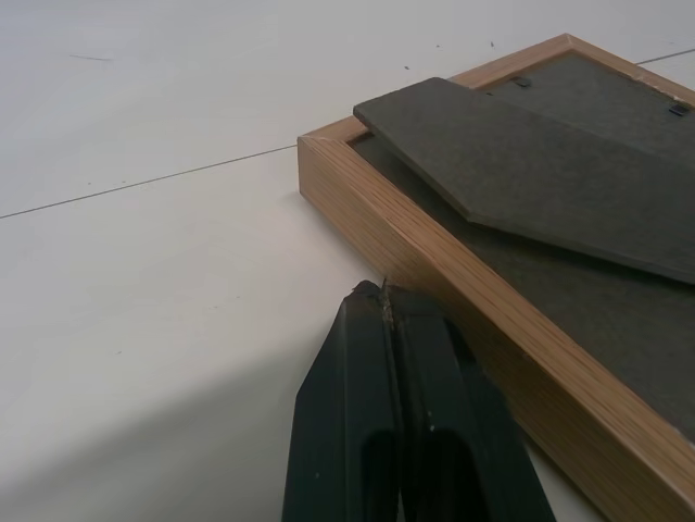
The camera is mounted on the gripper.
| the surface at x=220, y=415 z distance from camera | 0.091m |
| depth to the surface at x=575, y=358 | 0.079m |
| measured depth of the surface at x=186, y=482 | 0.084m |
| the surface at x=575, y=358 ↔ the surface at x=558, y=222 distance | 0.032m |
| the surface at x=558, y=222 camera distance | 0.096m |
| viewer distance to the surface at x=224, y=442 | 0.089m |
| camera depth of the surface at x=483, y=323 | 0.083m |
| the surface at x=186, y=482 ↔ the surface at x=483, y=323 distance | 0.066m |
